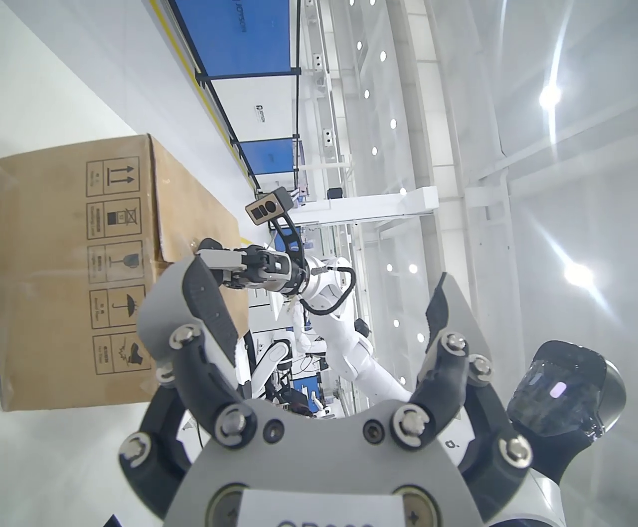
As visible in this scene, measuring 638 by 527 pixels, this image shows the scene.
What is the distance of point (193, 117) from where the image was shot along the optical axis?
239.0 centimetres

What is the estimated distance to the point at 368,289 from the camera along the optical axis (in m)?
6.91

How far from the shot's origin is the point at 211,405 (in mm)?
63

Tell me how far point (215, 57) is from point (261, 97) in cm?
73.6

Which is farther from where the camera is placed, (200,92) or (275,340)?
(200,92)

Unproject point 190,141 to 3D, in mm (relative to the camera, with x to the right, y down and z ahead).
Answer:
(-1348, -1221, 2312)

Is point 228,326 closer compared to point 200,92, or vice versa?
point 228,326

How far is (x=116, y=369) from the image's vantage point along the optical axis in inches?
7.38

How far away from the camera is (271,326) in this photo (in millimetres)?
3198

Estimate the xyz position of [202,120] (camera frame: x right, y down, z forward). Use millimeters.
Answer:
(-1414, -1652, 2655)

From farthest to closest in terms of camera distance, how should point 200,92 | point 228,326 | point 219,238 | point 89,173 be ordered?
point 200,92 > point 219,238 > point 89,173 > point 228,326

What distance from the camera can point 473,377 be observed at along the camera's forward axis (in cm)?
7.4

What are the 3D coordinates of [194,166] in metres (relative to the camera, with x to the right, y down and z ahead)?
(-1.333, -0.992, 2.373)

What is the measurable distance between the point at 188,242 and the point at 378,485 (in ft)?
0.88

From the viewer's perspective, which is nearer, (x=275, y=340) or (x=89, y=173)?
(x=89, y=173)

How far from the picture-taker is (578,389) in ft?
1.31

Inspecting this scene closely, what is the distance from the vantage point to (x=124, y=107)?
132.2cm

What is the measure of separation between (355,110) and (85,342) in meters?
7.43

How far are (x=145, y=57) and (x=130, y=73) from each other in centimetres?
30.0

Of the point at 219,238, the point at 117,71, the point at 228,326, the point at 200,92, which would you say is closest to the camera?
the point at 228,326

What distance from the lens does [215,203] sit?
1.193 ft

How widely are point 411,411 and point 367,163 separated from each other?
7131mm

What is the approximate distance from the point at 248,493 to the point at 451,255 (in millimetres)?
5671
